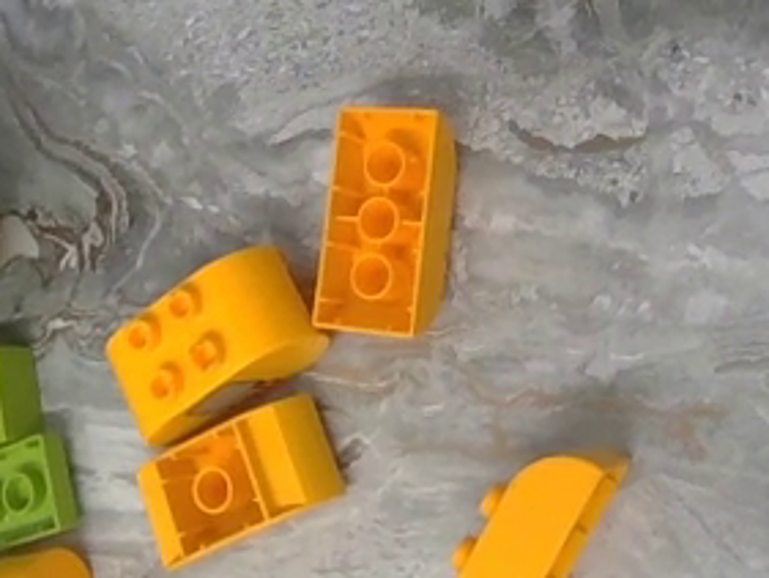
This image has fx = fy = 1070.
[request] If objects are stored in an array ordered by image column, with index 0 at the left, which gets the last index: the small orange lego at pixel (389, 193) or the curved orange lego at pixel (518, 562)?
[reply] The curved orange lego
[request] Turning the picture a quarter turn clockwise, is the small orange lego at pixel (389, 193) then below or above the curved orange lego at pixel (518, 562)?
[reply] Above
